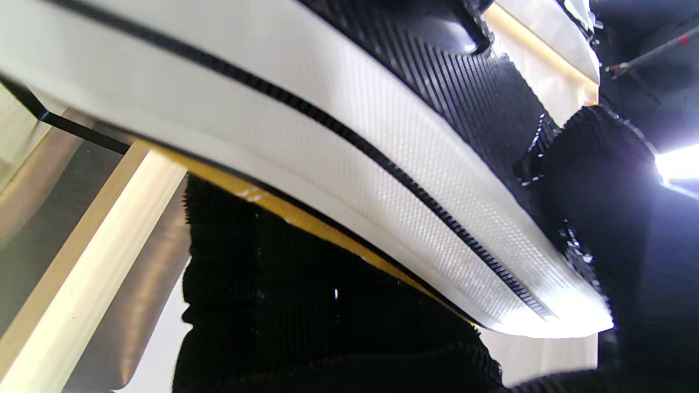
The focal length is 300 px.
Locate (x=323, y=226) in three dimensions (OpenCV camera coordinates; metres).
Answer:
(-0.009, 0.009, 0.079)

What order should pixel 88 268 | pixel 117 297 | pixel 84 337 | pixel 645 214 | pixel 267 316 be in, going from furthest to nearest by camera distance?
pixel 117 297 > pixel 84 337 > pixel 88 268 > pixel 267 316 > pixel 645 214

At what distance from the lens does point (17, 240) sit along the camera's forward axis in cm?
35.3

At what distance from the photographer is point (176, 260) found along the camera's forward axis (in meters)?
0.43

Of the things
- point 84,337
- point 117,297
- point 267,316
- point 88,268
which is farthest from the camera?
point 117,297

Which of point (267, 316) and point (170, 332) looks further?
point (170, 332)

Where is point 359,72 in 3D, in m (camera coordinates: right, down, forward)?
(0.001, -0.025, 0.061)

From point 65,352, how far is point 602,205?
1.358 ft

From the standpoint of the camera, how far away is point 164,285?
419mm

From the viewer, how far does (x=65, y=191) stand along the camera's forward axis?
38.5 cm

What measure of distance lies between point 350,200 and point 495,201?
35 millimetres

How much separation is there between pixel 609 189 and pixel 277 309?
8.7 cm

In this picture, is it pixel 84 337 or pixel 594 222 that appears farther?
pixel 84 337

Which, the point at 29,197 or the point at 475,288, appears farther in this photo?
the point at 29,197

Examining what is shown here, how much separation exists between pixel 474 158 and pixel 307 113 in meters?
0.04

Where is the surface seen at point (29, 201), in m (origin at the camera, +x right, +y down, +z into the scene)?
(-0.407, 0.010, 0.364)

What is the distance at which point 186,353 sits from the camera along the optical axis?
0.258ft

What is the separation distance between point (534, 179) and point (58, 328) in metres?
0.33

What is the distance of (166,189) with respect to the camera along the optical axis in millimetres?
369

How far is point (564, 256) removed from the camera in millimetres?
79

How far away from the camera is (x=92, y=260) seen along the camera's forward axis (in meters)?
0.23

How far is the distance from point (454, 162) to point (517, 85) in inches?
1.15

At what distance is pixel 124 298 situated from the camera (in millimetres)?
391
